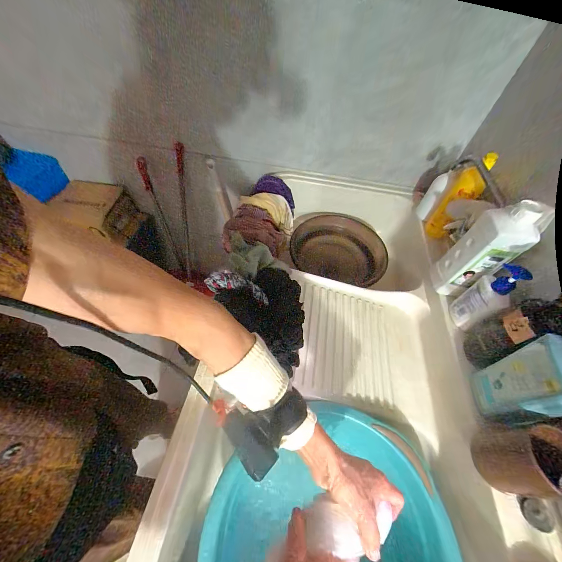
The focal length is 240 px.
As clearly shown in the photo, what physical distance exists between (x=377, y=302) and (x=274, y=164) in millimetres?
559

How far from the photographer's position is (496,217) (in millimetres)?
448

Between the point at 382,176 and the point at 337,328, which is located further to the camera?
the point at 382,176

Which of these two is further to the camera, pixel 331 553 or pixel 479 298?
pixel 479 298

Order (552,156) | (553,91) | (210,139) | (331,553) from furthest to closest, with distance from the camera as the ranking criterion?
(210,139)
(552,156)
(553,91)
(331,553)

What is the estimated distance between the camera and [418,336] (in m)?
0.580

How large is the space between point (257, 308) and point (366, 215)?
0.676 m

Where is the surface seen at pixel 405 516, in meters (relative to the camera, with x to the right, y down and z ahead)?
(0.217, 0.409, 0.422)

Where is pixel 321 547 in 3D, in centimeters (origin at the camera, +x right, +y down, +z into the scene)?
(4.3, 28.8, 26.3)

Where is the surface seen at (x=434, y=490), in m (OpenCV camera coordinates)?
(0.270, 0.369, 0.429)

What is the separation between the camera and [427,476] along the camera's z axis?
1.435 ft

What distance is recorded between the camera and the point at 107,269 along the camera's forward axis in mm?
189

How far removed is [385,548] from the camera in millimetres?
413

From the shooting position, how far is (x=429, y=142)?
27.55 inches

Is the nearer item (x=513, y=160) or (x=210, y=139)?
(x=513, y=160)

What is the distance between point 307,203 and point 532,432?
0.820 m

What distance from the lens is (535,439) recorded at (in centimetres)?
34.9

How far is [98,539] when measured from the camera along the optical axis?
1.262ft

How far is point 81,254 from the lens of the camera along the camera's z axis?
0.585 feet

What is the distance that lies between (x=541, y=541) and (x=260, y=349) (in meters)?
0.485

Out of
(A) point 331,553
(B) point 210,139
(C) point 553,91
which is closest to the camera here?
(A) point 331,553

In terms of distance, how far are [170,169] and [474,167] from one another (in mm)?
752

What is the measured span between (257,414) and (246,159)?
0.800 m
